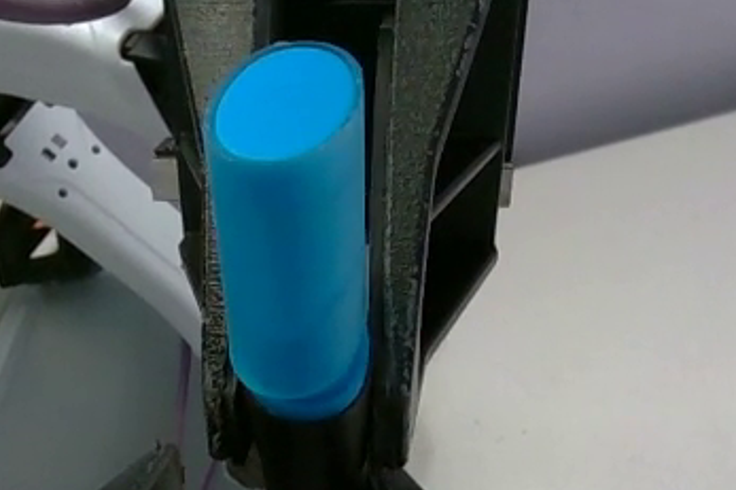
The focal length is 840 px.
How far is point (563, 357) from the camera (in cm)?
61.0
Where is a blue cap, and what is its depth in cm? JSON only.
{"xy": [287, 119], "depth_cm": 7.7}
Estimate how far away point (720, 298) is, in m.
0.575
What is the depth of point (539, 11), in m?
0.660
